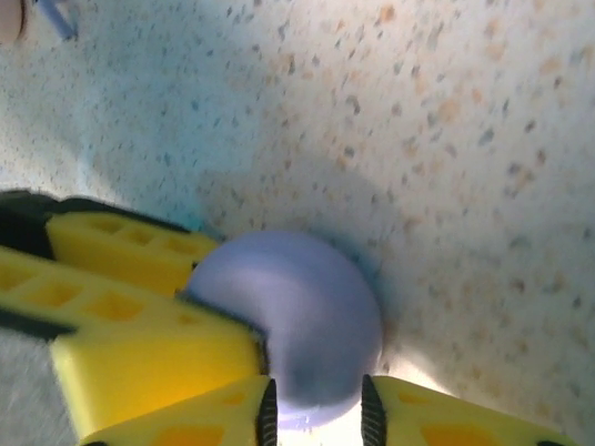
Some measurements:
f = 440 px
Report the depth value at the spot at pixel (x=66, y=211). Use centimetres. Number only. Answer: 12.9
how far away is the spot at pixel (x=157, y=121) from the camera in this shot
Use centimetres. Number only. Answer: 16.0
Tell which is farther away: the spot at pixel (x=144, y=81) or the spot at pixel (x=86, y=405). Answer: spot at pixel (x=144, y=81)
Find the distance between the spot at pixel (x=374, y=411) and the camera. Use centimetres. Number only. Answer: 8.0
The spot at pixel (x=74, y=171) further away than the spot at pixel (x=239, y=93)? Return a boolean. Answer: true
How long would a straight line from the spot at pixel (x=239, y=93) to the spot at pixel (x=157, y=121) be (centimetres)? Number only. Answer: 4.9
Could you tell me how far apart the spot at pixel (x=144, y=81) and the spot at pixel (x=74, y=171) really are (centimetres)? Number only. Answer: 8.9
